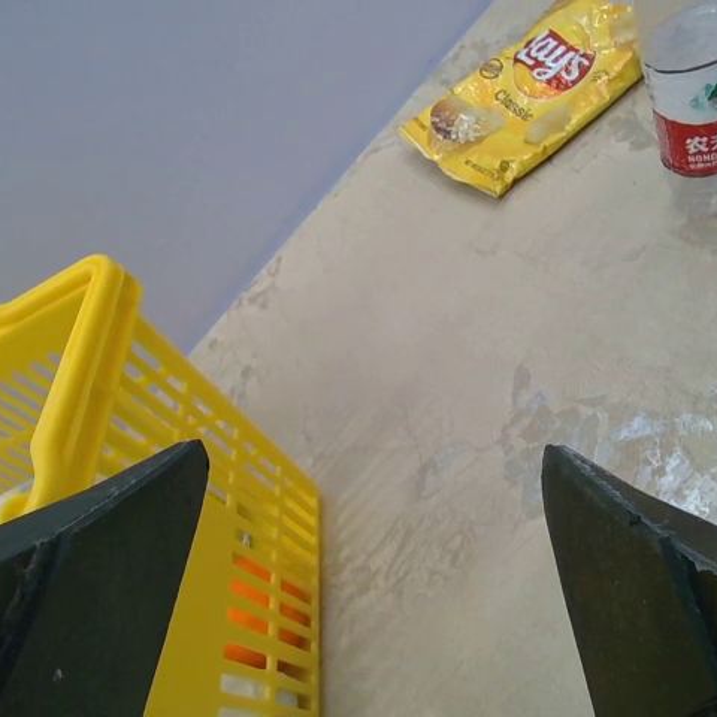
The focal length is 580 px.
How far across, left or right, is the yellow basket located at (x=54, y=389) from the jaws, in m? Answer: 0.138 m left.
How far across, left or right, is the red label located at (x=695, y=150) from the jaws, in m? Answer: 0.198 m right.
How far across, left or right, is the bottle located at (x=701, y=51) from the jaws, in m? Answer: 0.175 m right.
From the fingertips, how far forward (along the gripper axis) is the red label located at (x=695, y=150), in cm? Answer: 26.8 cm.
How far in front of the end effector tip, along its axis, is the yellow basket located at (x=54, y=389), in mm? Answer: 74 mm.
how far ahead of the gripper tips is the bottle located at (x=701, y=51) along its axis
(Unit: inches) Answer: 10.3 in.
